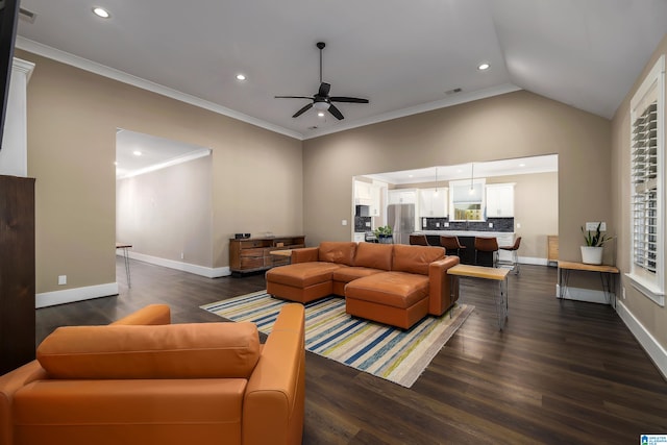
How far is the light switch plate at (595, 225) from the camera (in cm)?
417.4
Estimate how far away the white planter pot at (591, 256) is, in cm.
400.8
